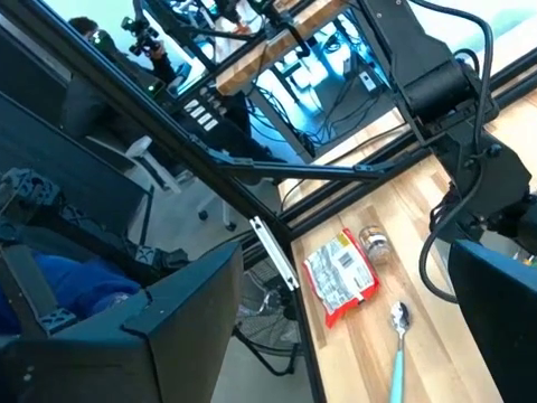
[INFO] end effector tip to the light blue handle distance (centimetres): 44.5
